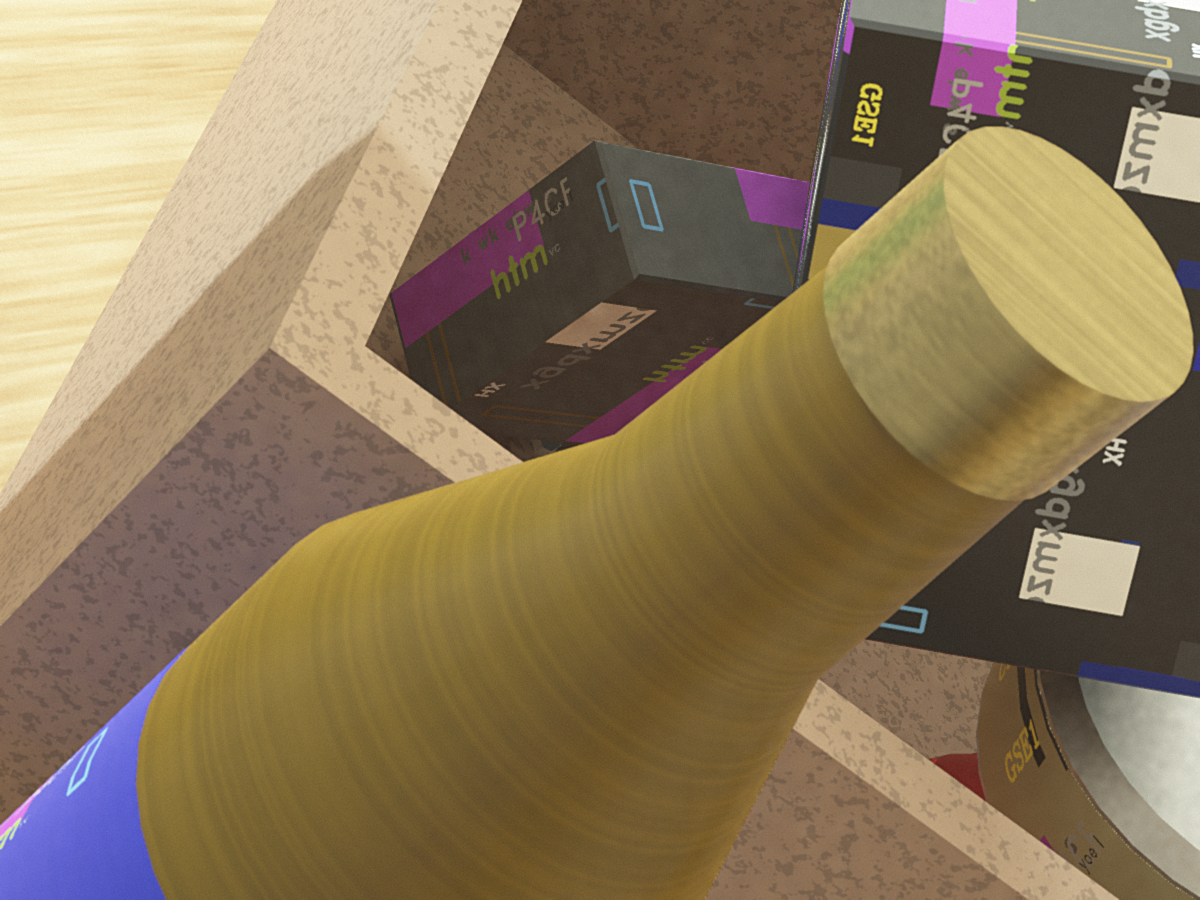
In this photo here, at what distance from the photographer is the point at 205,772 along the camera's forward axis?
0.347m

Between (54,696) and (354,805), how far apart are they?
12.4 centimetres

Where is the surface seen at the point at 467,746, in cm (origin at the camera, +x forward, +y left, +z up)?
(33.0, 1.3, -2.9)

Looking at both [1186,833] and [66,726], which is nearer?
[66,726]

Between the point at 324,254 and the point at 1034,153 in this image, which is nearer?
the point at 1034,153

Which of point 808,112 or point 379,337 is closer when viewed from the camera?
point 379,337

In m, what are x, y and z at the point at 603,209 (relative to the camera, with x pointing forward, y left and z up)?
(0.545, -0.001, 0.039)

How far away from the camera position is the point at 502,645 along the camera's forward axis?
32.8 centimetres

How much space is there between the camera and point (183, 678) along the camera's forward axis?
0.359 meters

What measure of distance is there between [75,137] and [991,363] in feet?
1.047

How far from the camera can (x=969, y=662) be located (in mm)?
652

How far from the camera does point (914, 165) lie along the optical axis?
0.429 metres

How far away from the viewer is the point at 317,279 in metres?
0.413

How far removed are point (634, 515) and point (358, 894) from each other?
49mm

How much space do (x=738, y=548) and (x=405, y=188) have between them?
0.434ft

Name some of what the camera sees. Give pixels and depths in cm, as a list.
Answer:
- box (599, 291): 54.5 cm

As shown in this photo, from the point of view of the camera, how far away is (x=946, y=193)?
0.971ft

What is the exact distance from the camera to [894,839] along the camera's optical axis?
430 mm
